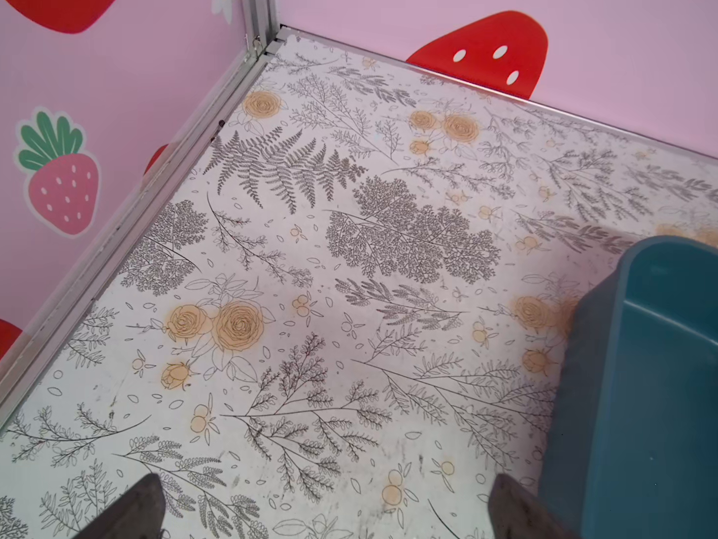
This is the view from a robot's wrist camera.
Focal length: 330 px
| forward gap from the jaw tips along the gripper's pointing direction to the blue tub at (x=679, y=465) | 92 millimetres. |
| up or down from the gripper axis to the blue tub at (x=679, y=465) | Down. |
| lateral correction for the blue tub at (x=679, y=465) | Right 243 millimetres. |
